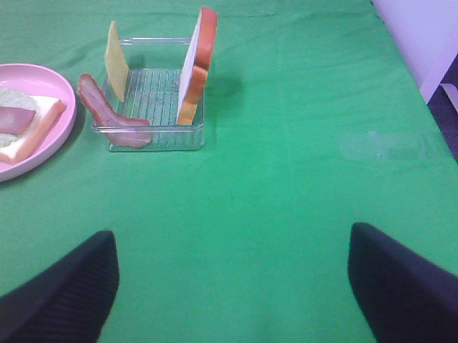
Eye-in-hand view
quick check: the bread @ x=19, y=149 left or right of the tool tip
left
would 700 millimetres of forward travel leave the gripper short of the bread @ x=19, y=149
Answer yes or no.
no
